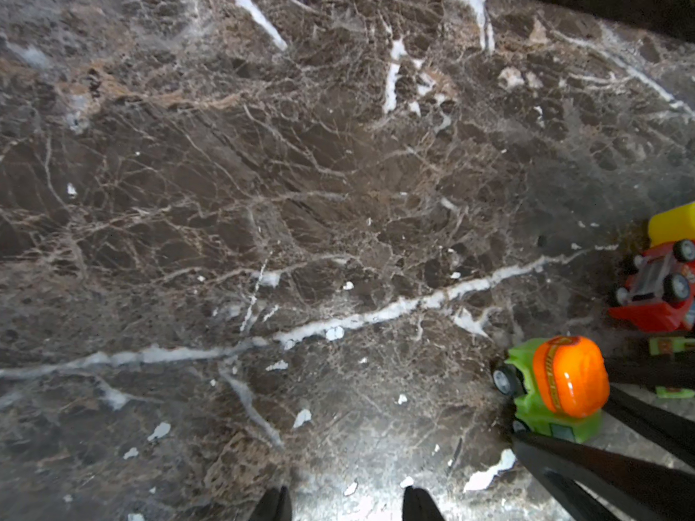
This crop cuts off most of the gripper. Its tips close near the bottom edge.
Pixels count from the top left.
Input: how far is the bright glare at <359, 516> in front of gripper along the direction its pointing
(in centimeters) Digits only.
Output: 3.3
